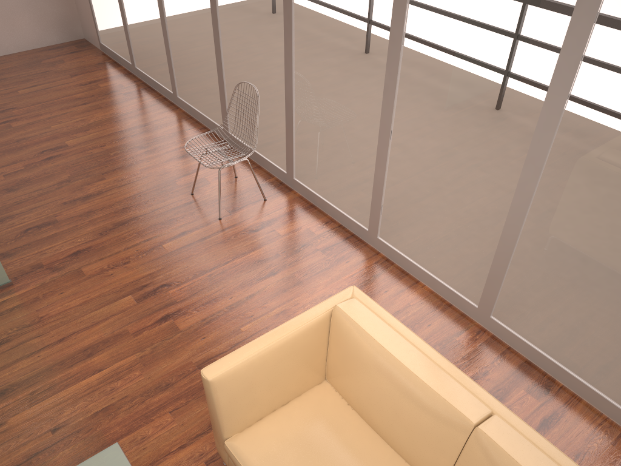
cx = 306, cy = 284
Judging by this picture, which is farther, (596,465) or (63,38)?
(63,38)

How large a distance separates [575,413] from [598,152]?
1.46 m

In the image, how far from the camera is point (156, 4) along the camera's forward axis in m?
5.19

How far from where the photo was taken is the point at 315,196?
438cm

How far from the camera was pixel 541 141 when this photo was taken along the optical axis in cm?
259

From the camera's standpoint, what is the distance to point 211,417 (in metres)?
2.40

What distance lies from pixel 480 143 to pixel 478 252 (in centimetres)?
67

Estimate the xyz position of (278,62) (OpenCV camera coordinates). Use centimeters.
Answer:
(-21, -167, 401)

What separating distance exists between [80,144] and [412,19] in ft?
11.7

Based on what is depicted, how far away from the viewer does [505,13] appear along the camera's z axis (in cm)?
247

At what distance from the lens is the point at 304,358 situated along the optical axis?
2487 mm

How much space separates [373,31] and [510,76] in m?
0.95

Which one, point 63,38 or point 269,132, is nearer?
point 269,132

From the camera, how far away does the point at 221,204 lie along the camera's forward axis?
446cm

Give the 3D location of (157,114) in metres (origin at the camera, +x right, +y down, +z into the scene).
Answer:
(-1.58, -1.80, 5.66)

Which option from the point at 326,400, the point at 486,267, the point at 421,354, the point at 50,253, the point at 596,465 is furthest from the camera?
the point at 50,253

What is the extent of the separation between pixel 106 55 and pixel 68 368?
16.9ft

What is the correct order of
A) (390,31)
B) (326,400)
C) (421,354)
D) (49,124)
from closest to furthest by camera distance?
(421,354), (326,400), (390,31), (49,124)

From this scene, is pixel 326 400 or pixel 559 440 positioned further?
pixel 559 440

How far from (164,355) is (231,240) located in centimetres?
118

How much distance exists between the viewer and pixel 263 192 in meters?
4.59

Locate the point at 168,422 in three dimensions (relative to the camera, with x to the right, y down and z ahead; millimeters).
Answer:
(-758, 753, 2930)

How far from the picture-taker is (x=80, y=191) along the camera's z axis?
15.0 feet
